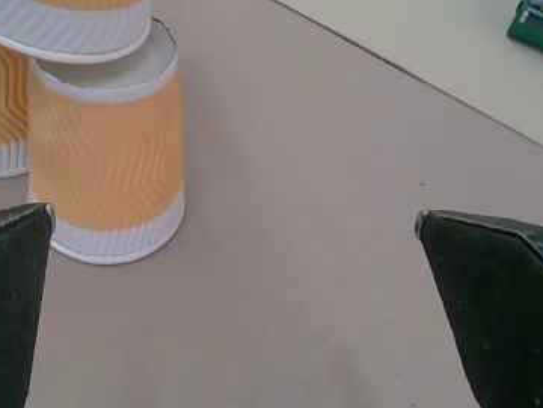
Set the gripper width for the cup at x=106, y=120: how wide is it in centimeters? Format: JSON
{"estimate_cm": 6.1}
How far is the cup at x=106, y=120 from me, looking through this camera in centimeters? Format: JSON
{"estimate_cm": 21.4}
